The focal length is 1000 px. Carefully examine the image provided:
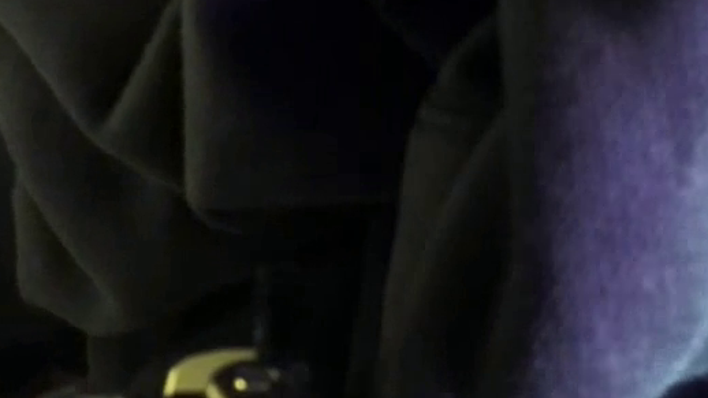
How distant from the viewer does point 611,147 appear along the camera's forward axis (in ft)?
0.35

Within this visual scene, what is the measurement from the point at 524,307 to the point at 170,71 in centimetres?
8.6

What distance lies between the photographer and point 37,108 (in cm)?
19.5

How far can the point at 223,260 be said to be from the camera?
19.0cm

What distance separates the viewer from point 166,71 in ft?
0.56

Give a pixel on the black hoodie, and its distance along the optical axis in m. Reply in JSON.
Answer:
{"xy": [622, 148], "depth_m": 0.106}

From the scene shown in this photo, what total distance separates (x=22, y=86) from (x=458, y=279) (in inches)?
4.50

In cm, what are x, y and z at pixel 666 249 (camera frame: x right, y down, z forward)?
(3.3, 0.5, 10.9)

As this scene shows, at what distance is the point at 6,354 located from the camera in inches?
12.81

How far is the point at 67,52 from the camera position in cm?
18.6

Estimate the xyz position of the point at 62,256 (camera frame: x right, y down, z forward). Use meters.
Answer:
(-0.061, 0.012, 0.207)

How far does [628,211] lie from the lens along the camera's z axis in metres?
0.11

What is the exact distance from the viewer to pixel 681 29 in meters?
0.10
